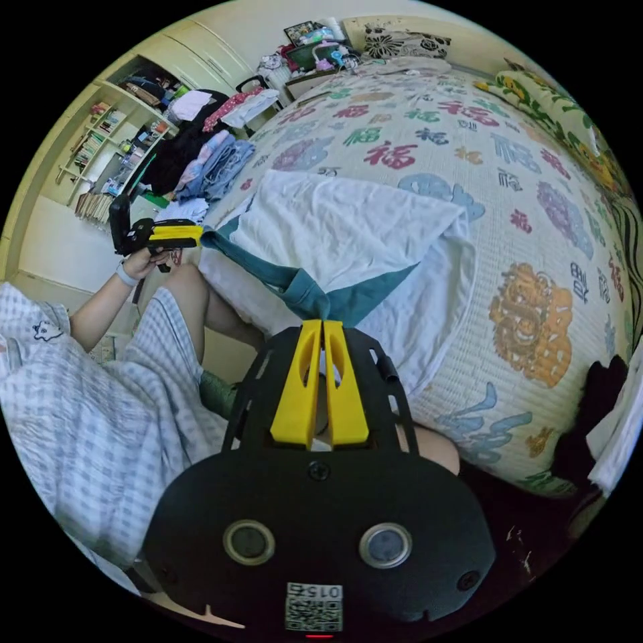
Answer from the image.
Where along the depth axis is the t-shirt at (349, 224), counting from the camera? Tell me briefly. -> Estimated at 24.6 cm.
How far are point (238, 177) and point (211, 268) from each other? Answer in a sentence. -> It's about 33.6 cm.
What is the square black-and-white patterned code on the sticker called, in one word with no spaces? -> QR
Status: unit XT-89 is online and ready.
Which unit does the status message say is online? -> The status message says unit XT-89 is online.
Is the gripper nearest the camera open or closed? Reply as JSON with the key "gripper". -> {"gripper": "closed"}
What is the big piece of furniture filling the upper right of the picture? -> It is a bed.
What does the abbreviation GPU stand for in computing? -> Graphics processing unit
